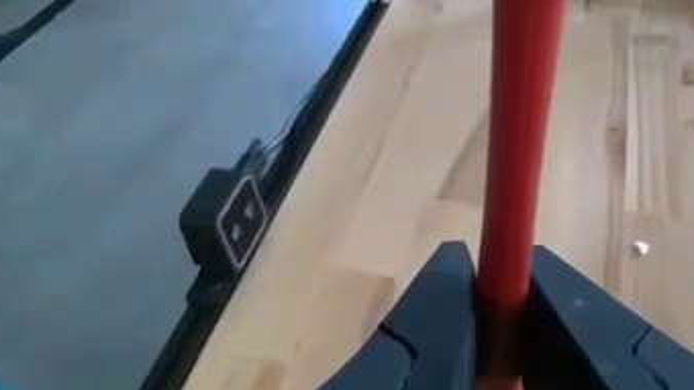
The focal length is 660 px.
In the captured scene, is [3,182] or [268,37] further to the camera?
[268,37]

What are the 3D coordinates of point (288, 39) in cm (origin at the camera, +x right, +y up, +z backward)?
(-17.2, 47.7, -204.8)

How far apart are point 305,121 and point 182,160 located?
124.1 cm

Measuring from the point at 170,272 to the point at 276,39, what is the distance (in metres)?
0.886

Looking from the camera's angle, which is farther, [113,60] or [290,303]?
[113,60]

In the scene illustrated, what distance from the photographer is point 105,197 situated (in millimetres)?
1644

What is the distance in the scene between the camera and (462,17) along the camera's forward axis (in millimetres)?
606

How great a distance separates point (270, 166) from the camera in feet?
1.549

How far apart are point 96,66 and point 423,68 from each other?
1701 millimetres

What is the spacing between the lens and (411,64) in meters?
0.560

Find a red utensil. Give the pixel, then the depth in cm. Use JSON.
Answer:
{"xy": [527, 56], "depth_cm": 6.8}

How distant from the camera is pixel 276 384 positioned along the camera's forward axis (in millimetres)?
368

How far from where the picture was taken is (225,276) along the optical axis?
1.342 feet

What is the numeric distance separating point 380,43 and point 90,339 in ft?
3.337

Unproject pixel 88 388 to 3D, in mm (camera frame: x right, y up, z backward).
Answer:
(-459, -348, -1287)

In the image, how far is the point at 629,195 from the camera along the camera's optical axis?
433 mm

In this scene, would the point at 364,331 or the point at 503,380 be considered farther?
the point at 364,331

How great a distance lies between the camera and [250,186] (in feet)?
1.371
